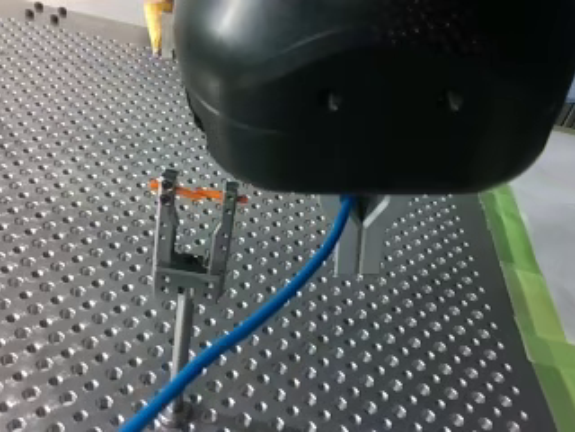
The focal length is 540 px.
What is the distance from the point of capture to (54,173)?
47.4 cm

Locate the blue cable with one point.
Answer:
(279,299)

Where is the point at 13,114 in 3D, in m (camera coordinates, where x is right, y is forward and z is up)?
(-0.256, 0.532, 0.095)

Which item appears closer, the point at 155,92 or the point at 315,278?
the point at 315,278

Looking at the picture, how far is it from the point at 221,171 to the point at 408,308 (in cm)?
21.8

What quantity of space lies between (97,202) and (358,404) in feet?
0.863

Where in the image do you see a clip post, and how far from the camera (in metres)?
(193, 265), 0.245 metres

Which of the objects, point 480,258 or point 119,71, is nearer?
point 480,258

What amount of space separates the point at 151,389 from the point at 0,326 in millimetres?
103

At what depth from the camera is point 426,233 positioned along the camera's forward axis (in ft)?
1.673

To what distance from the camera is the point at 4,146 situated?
49.2 cm

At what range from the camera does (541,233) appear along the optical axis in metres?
0.556

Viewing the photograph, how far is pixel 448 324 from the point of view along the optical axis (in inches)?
16.52

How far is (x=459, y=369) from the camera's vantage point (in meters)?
0.385

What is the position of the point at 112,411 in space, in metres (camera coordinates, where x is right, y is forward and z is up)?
(-0.100, 0.315, -0.111)

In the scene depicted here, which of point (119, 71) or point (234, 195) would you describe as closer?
point (234, 195)

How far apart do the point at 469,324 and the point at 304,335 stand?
0.457 ft

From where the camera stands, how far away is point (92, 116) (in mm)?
556

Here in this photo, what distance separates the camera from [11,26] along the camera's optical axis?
0.675 meters
